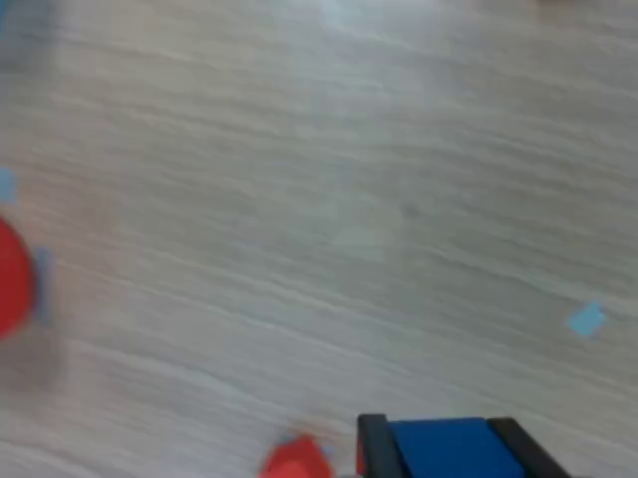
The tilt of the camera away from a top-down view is 20°.
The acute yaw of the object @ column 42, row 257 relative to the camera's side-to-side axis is 83°.
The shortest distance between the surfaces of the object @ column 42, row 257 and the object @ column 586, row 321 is 257 mm.
